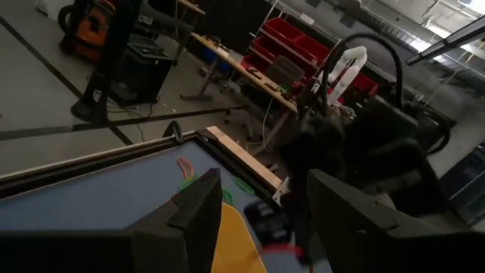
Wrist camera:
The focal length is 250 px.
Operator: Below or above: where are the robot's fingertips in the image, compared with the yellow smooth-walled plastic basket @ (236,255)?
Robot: above
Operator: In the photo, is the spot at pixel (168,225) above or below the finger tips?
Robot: below
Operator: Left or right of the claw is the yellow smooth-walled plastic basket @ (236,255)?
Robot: left
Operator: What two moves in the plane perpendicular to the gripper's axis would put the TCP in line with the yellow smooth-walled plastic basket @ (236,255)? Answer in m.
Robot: 0.023 left, 0.279 down
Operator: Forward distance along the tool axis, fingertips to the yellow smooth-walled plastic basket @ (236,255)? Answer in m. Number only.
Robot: 0.232
